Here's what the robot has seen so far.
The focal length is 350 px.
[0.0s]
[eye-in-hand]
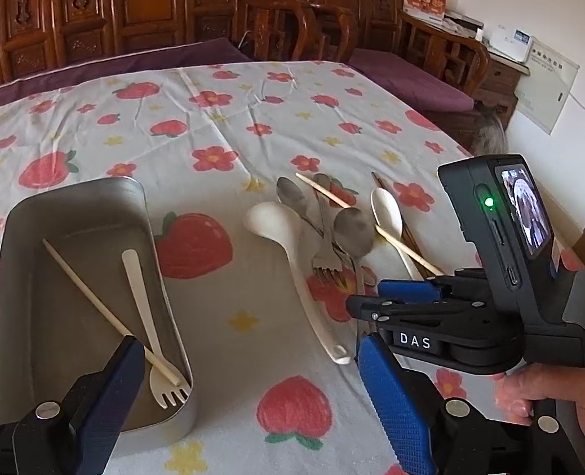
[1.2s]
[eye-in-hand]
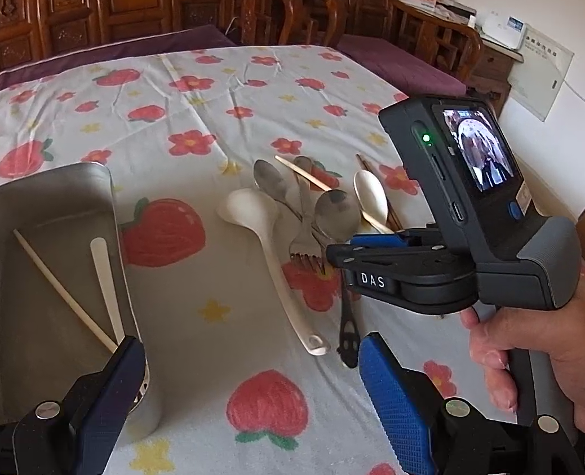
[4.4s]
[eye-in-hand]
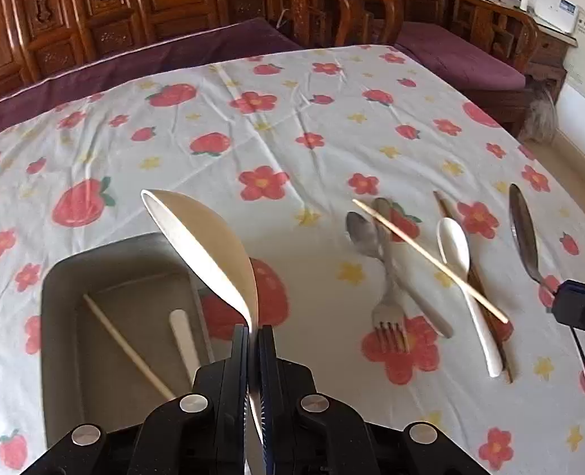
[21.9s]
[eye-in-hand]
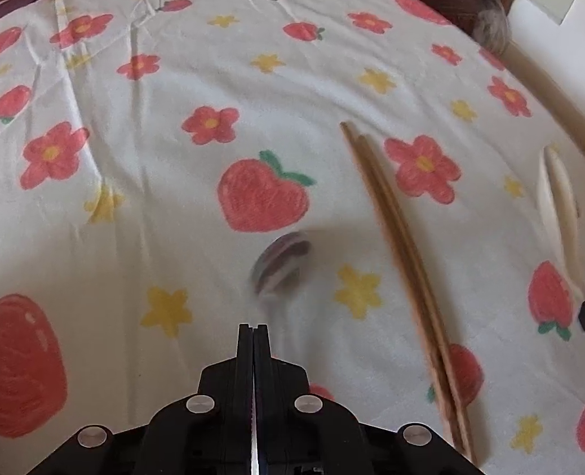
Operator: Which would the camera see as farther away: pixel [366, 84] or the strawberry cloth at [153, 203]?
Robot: pixel [366, 84]
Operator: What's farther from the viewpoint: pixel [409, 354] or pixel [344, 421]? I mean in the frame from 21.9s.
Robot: pixel [409, 354]
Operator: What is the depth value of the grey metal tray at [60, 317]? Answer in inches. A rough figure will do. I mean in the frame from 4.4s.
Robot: 9
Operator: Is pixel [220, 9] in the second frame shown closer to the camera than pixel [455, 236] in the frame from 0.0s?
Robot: no
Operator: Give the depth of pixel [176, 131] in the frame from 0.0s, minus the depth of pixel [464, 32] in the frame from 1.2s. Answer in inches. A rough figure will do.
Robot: -25
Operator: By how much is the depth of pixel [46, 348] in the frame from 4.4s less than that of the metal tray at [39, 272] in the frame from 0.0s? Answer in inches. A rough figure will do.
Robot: 2
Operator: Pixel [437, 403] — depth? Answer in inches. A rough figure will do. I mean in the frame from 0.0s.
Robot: 3
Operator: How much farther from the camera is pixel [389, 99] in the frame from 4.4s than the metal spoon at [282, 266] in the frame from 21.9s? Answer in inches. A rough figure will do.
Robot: 13
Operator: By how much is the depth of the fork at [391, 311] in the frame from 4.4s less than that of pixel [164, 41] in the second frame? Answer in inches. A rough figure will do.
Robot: 27
